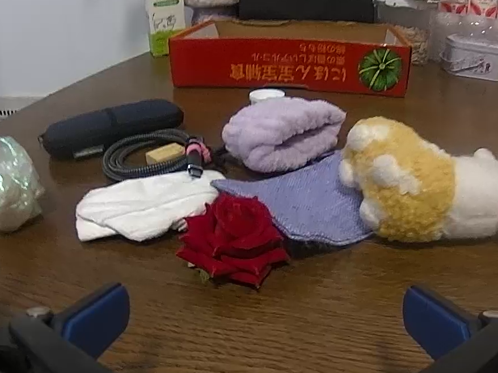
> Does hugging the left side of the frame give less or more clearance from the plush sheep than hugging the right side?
more
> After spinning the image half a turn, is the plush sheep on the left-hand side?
yes
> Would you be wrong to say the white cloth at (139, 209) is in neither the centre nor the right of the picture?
no
